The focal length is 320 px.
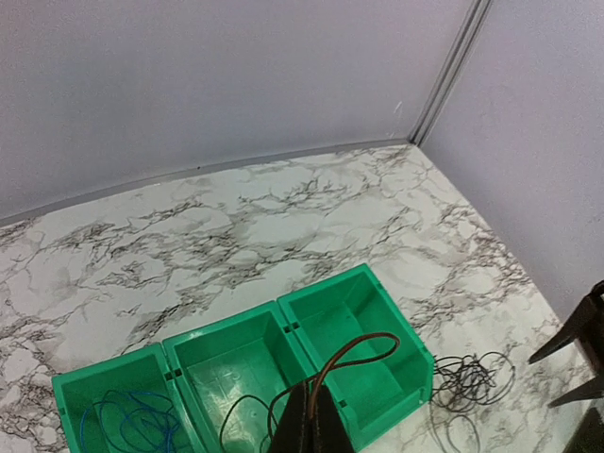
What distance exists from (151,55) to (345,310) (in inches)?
17.11

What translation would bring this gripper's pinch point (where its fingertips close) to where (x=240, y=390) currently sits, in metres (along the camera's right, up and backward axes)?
(-0.076, -0.121, -0.226)

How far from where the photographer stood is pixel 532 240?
566 millimetres

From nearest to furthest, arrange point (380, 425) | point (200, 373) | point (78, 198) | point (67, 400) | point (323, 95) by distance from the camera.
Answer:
point (67, 400), point (380, 425), point (200, 373), point (78, 198), point (323, 95)

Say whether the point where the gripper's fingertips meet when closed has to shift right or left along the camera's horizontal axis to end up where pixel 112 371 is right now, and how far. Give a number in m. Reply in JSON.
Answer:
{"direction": "left", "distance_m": 0.181}

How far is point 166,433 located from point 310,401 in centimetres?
29.2

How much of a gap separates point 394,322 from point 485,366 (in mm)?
201

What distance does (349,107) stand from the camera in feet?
1.97

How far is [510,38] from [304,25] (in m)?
0.43

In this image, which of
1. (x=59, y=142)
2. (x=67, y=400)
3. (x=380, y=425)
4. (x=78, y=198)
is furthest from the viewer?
(x=78, y=198)

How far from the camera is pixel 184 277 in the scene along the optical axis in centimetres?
39.3

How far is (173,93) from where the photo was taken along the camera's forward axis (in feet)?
1.35

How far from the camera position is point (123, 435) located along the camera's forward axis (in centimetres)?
25.1

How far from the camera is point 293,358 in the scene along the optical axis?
0.29 m

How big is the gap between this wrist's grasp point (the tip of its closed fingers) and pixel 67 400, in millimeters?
267

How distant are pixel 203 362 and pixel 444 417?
0.31m

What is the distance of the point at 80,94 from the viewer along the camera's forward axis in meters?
0.33

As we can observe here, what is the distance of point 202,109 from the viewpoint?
1.500 ft

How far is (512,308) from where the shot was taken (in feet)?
1.56

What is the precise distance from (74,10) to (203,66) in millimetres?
204

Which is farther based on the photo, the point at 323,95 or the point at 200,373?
the point at 323,95

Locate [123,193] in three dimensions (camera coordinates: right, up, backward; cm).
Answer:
(-29.9, 6.3, -45.6)

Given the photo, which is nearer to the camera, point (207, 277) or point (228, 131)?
point (207, 277)

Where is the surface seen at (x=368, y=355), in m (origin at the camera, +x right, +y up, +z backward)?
(0.077, -0.154, -0.378)

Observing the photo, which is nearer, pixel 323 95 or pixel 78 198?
pixel 78 198

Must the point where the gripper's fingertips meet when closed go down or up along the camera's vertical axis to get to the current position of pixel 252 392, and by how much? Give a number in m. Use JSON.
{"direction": "down", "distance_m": 0.123}

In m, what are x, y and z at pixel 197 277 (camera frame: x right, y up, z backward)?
(-0.144, -0.059, -0.399)
